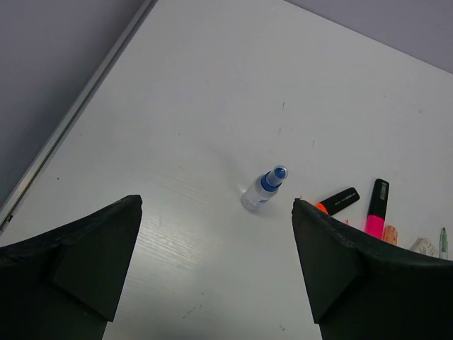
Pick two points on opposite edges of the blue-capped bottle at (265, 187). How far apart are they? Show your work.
Real size ≈ 3.0 cm
Edges: (257, 178), (272, 196)
Size in the image = √((272 − 257)² + (196 − 178)²) = 23 px
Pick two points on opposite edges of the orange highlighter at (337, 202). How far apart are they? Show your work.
Real size ≈ 2.6 cm
Edges: (334, 194), (341, 210)
Size in the image = √((341 − 334)² + (210 − 194)²) = 17 px
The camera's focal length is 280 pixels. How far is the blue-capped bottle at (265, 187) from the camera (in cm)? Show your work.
Depth = focal length × real size ÷ size in the image = 280 × 3.0 ÷ 23 = 36.5 cm
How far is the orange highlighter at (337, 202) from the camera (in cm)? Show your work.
Depth = focal length × real size ÷ size in the image = 280 × 2.6 ÷ 17 = 42.8 cm
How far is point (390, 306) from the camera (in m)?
0.06
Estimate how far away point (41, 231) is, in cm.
36.1
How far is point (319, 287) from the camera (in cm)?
10.4
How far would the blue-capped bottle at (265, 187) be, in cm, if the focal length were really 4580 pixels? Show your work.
Depth = focal length × real size ÷ size in the image = 4580 × 3.0 ÷ 23 = 597.4 cm
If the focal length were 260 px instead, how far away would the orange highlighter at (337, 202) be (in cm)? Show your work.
Depth = focal length × real size ÷ size in the image = 260 × 2.6 ÷ 17 = 39.8 cm
